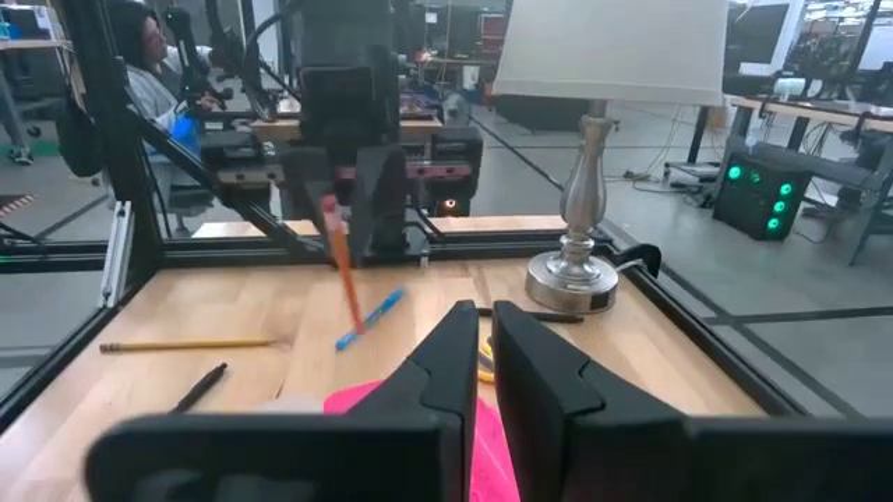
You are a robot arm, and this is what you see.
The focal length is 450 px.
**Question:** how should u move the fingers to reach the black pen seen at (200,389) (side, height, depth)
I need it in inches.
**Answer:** 10 to the left, then 9 down, then 11 forward

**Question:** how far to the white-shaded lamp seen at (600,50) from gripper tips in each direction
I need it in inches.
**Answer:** 6 to the right, then 3 up, then 16 forward

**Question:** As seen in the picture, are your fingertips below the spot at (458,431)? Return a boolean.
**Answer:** False

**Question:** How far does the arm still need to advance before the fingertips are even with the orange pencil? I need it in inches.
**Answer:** 7

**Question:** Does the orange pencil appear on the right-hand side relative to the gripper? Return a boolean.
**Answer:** False

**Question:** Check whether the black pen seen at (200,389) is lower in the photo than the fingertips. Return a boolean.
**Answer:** True

